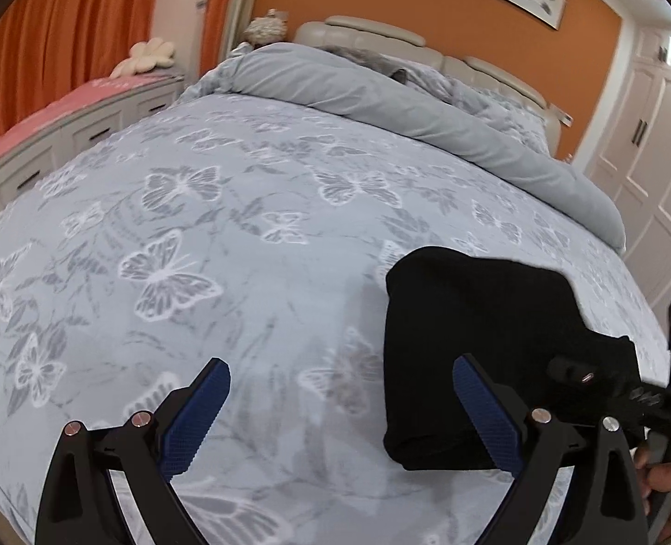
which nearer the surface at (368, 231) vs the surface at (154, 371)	the surface at (154, 371)
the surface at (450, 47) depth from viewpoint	129.2 cm
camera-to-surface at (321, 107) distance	79.8 cm
